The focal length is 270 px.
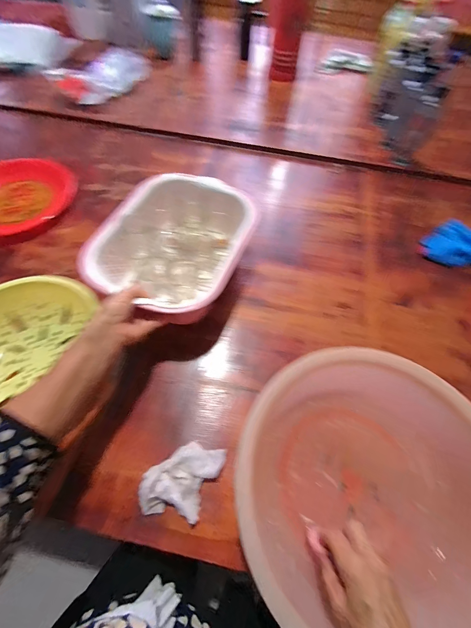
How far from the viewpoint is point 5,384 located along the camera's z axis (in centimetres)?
46.4

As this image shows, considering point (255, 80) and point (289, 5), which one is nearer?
point (289, 5)

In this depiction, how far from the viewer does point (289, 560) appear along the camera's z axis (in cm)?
34.4

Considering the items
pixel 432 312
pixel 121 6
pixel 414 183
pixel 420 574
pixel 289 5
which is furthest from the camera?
pixel 121 6

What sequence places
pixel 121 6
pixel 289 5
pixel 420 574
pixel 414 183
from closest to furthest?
pixel 420 574 → pixel 414 183 → pixel 289 5 → pixel 121 6

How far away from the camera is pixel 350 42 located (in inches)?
40.15

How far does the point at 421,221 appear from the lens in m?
0.67

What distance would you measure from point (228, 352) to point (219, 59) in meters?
1.18

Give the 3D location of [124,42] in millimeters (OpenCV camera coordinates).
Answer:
(-458, -1117, 1130)

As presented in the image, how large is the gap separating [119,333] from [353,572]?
36.4 cm

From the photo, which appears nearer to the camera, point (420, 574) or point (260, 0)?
point (420, 574)

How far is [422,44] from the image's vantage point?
735 millimetres

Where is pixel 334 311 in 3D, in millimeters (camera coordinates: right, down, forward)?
(195, -5, 539)

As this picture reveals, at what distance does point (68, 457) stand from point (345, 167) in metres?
0.90

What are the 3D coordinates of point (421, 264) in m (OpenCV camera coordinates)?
(0.409, -0.109, 0.604)

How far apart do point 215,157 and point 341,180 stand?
0.35 meters

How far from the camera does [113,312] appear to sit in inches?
14.16

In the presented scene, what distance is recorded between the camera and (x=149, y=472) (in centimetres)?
38.2

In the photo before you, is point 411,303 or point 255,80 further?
point 255,80

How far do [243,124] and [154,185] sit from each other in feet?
2.01

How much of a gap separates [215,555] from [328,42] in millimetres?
1539

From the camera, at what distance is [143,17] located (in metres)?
1.01

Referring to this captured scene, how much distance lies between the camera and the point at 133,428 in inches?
16.79
